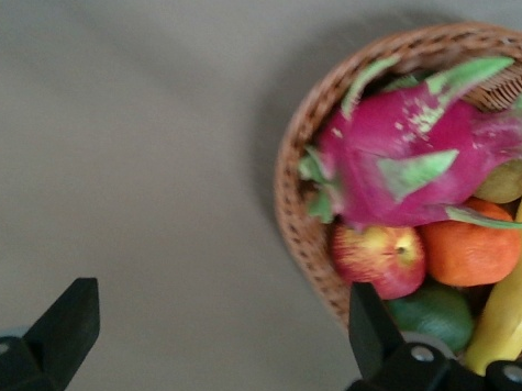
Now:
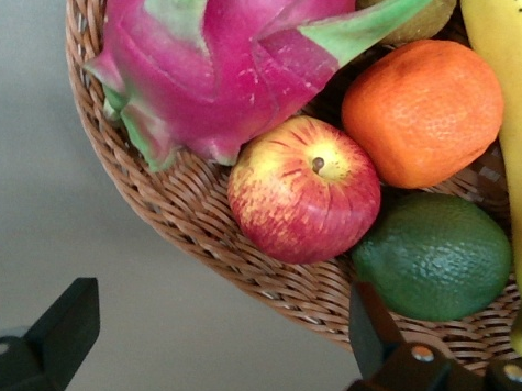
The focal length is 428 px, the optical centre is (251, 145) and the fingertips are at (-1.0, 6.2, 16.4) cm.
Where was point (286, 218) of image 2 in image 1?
[372, 276]
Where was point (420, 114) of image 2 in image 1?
[471, 255]
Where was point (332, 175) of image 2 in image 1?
[404, 259]
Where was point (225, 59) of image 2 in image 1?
[402, 206]
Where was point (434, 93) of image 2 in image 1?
[484, 248]
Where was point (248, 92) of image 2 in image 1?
[399, 221]
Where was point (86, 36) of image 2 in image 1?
[313, 118]
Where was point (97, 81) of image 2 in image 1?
[304, 150]
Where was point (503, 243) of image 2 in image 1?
[470, 330]
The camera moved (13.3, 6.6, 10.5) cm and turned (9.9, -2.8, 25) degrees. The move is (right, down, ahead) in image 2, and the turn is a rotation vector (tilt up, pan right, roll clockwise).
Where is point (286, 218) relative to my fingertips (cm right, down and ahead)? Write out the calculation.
Match in image 1: (372, 276)
Lens distortion: small
With the camera's turn undone = (372, 276) rotated by (-9.9, 2.8, -25) degrees = (467, 288)
Shift in x = 467 - 286 = 181 px
Pixels from centre = 467 - 251 = 216 px
Depth = (focal length * move right - pixels from centre * move ahead) / shift = (428 * 13.3 - 216 * 10.5) / 181 = (5692.4 - 2268) / 181 = 3424.4 / 181 = 18.9 cm
Right of the camera = (x - centre x) * depth / focal length = (286 - 251) * 18.9 / 428 = 1.5 cm
Down from the camera = (y - centre y) * depth / focal length = (218 - 145) * 18.9 / 428 = 3.2 cm
Offset = (right, down, depth) - fingertips = (1.5, 3.2, 18.9) - (-1.0, 6.2, 16.4) = (2.5, -3.0, 2.5) cm
Between the fingers? no
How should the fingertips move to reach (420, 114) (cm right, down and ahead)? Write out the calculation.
Match in image 1: (471, 255)
Lens distortion: small
With the camera's turn undone = (471, 255) rotated by (-9.9, 2.8, -25) degrees = (552, 222)
Shift in x = 552 - 420 = 132 px
Pixels from centre = 552 - 251 = 301 px
Depth = (focal length * move right - pixels from centre * move ahead) / shift = (428 * 13.3 - 301 * 10.5) / 132 = (5692.4 - 3160.5) / 132 = 2531.9 / 132 = 19.2 cm
Right of the camera = (x - centre x) * depth / focal length = (420 - 251) * 19.2 / 428 = 7.6 cm
Down from the camera = (y - centre y) * depth / focal length = (114 - 145) * 19.2 / 428 = -1.4 cm
Offset = (right, down, depth) - fingertips = (7.6, -1.4, 19.2) - (-1.0, 6.2, 16.4) = (8.6, -7.6, 2.8) cm
Between the fingers? no
